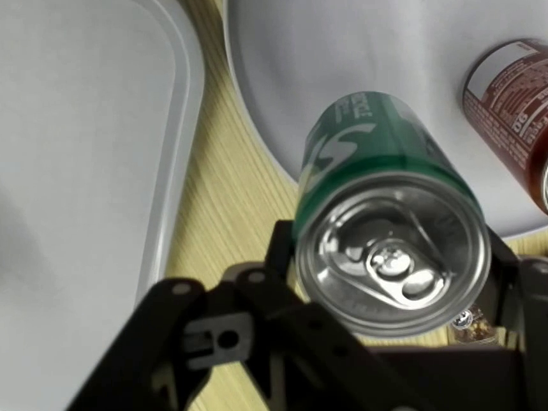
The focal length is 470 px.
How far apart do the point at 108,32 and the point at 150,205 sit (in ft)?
0.362

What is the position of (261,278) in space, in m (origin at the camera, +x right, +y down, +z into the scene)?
(-0.003, 0.019, 0.122)

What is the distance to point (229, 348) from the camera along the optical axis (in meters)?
0.116

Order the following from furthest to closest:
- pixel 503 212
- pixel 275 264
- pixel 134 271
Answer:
pixel 134 271
pixel 503 212
pixel 275 264

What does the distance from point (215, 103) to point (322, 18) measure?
0.079 meters

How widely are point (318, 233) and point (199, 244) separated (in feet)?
0.661

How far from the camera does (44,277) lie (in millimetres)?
349

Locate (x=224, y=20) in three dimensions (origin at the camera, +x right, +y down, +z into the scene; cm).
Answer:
(-2.5, -9.5, 23.7)

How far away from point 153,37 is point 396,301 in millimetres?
199

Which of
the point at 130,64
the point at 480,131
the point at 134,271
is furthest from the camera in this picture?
the point at 134,271

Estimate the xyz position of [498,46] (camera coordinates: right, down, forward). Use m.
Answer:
(0.122, -0.086, 0.246)

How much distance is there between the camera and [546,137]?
16.9 centimetres

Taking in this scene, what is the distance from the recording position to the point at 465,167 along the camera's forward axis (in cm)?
28.1

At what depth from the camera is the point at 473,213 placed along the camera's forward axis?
0.129 meters

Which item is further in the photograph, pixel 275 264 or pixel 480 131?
pixel 480 131

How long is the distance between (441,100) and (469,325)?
0.161 meters

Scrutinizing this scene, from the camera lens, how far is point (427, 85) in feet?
0.851

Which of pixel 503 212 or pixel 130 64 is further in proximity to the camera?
pixel 503 212

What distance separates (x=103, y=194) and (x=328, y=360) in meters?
0.262

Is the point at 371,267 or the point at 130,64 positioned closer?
the point at 371,267

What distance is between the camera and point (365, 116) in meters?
0.171

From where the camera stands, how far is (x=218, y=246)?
327mm

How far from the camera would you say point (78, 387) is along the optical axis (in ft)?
1.330
